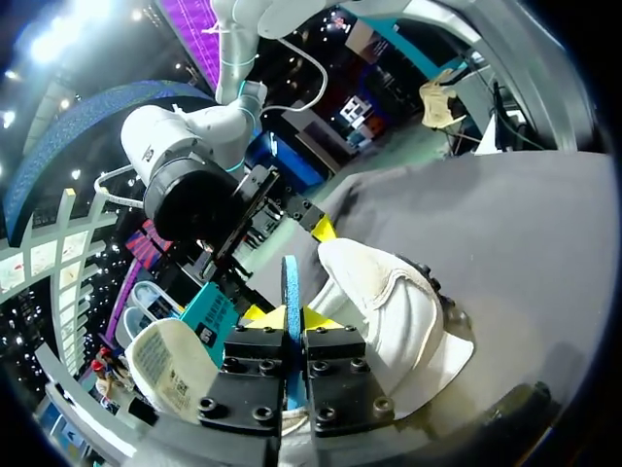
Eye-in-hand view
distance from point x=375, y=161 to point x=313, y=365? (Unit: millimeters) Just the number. 4172
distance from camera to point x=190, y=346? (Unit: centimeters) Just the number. 10.8
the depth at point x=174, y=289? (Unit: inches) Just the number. 211.6
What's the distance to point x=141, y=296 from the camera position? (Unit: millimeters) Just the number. 4049
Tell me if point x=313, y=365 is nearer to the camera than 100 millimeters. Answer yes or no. Yes
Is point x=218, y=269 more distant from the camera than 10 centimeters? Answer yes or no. Yes
